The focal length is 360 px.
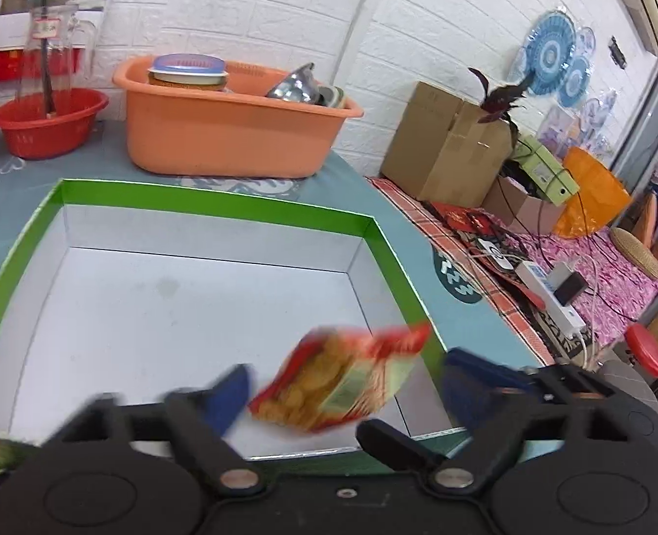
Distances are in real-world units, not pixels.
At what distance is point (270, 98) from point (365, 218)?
185mm

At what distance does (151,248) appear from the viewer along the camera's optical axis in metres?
0.280

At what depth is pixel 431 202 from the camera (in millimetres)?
776

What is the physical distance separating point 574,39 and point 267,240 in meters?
1.196

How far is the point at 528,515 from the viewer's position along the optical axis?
0.138 ft

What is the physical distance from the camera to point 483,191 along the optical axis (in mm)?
836

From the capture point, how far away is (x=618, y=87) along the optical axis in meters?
1.058

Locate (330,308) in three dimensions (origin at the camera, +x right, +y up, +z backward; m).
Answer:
(0.001, -0.035, -0.306)

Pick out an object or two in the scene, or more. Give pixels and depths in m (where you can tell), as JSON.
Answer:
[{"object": "green-rimmed box", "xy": [210, 197], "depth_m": 0.269}, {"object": "red snack packet", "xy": [338, 381]}, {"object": "glass jug", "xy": [52, 48]}, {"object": "orange tub", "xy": [225, 131], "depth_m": 0.372}, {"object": "red basin", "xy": [47, 122]}]

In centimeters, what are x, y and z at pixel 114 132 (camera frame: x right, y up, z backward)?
(-32.6, 20.7, -45.5)

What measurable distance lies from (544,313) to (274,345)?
548 millimetres

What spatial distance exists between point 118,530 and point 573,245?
1286 mm

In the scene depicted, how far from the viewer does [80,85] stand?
41.6 centimetres

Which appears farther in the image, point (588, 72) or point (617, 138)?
point (617, 138)

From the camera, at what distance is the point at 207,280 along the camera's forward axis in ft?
0.930

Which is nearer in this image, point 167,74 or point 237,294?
point 237,294

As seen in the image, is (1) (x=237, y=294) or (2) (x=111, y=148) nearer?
(1) (x=237, y=294)

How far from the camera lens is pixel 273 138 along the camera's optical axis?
0.403 metres
